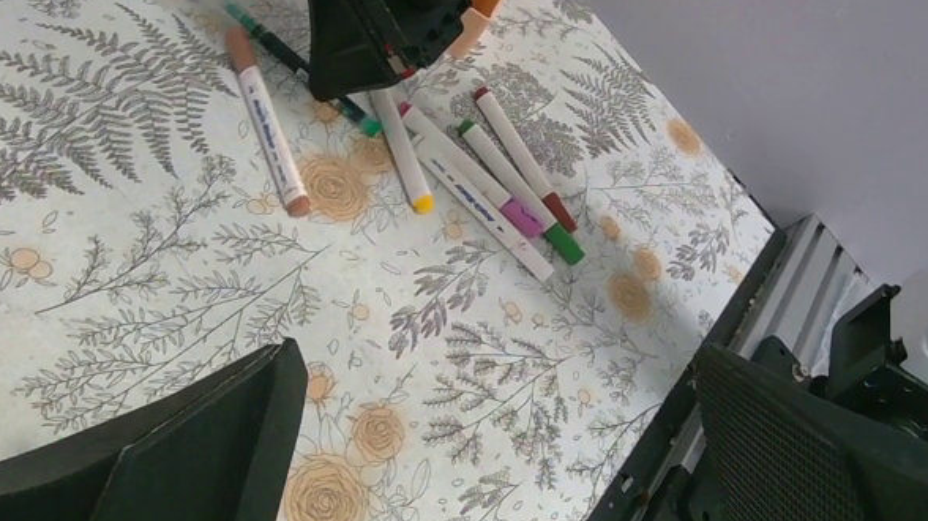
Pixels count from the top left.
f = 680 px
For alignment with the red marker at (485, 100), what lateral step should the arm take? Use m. 0.012 m left
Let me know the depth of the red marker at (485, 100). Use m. 0.485 m
